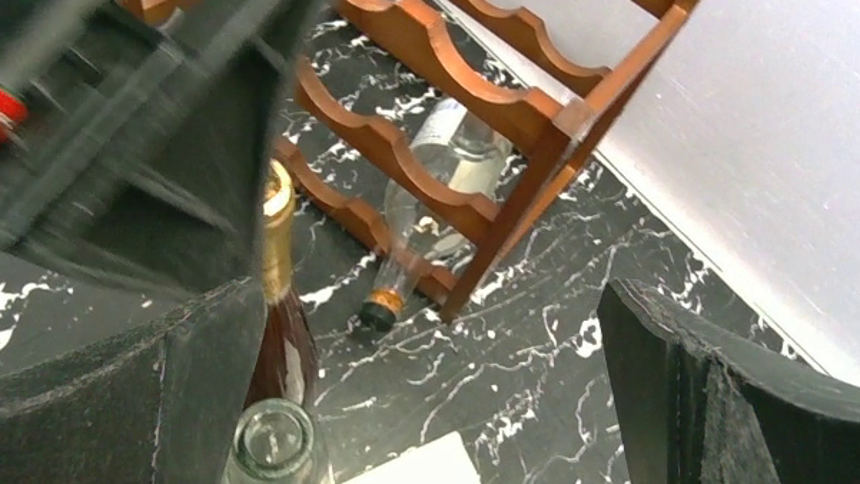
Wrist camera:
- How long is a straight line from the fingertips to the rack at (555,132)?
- Around 213 millimeters.
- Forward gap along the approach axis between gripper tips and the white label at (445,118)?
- Around 360 millimeters.
